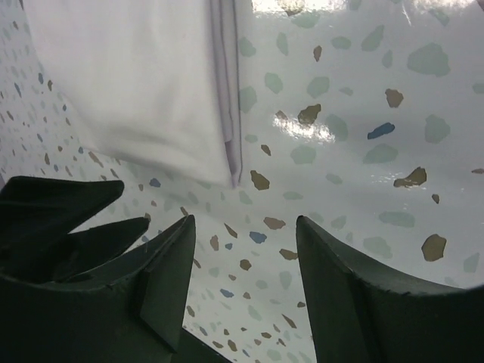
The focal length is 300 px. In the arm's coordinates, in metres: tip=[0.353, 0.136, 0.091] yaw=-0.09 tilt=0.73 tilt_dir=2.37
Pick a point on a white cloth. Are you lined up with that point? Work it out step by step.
White cloth: pixel (145, 68)
Going straight down, the gripper lands at: (312, 170)
Offset right in the picture: about -0.137 m
Offset up in the picture: about 0.064 m
Picture right, in the arm's axes = (cos(yaw), sin(yaw)) = (cos(-0.09), sin(-0.09)) = (0.996, -0.090)
Picture up, in the arm's axes = (-sin(yaw), cos(yaw)) = (0.090, 0.996)
Move = offset right * picture right + offset up * picture up = -0.137 * (0.996, -0.090) + 0.064 * (0.090, 0.996) = (-0.131, 0.076) m
New position = tip + move = (0.353, 0.136) + (-0.131, 0.076) = (0.222, 0.212) m
Length of the move = sqrt((-0.131)^2 + 0.076^2) = 0.151 m
Lined up (within 0.02 m)? 0.151 >= 0.02, so no
